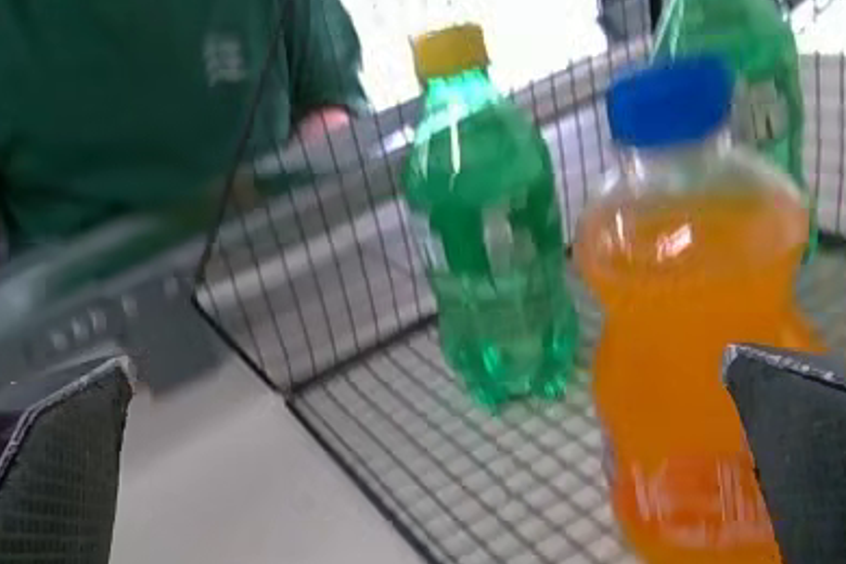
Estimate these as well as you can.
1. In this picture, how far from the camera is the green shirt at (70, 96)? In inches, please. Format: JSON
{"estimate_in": 32.8}
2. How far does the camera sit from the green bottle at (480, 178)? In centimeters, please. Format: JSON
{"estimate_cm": 32.4}
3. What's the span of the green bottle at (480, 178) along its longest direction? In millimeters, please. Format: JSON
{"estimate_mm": 153}
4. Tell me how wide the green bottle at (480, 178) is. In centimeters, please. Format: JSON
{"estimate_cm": 5.7}
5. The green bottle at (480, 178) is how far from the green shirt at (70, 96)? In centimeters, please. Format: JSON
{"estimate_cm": 62.5}
